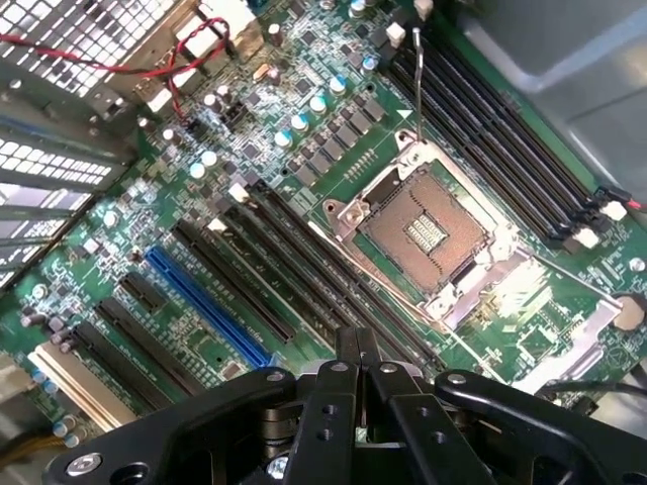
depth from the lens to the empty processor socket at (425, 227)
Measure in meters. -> It's 0.223 m away.
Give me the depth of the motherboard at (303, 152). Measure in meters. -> I'd say 0.221 m.
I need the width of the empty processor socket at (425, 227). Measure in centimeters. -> That'd be about 5.7 cm.
